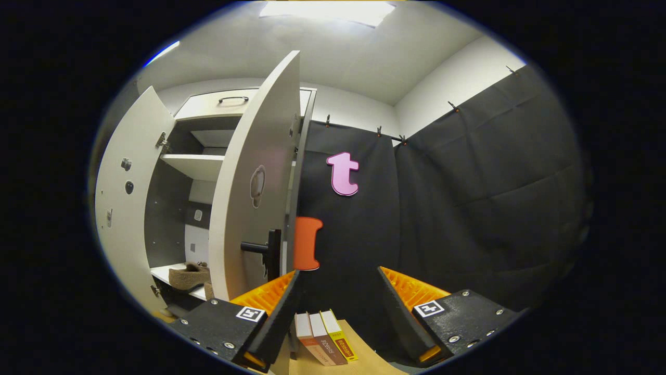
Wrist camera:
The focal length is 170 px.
depth to the spot at pixel (x=354, y=75) (mm): 1391
the spot at pixel (x=417, y=157) camera distance (mm): 851
which nearer the spot at pixel (x=303, y=83) vs the spot at pixel (x=370, y=310): spot at pixel (x=370, y=310)
camera range to the spot at pixel (x=218, y=101) (mm): 369
the spot at pixel (x=302, y=83) distance to camera (mm): 1540
